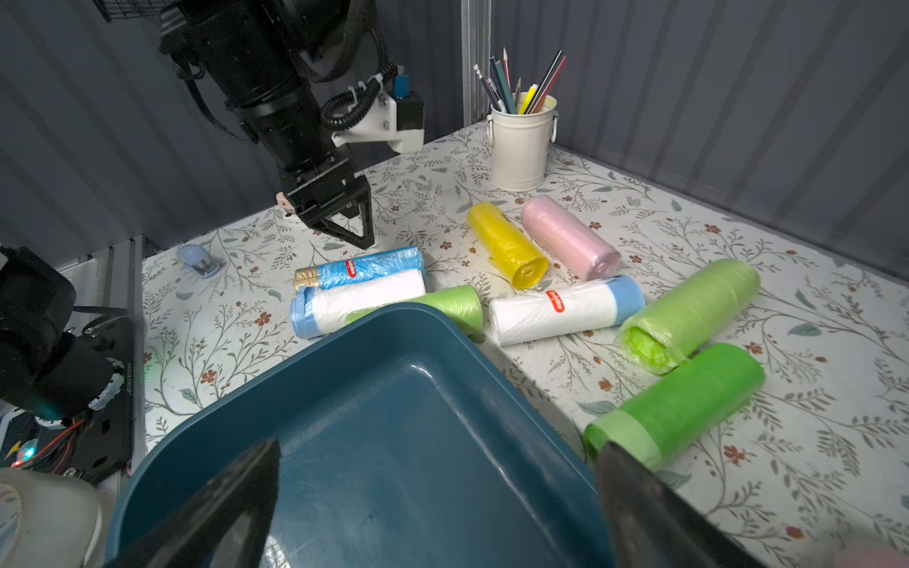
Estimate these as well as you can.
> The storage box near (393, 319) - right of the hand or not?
no
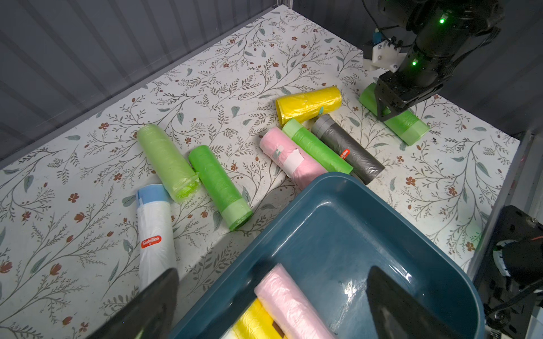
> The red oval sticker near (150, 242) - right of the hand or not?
no
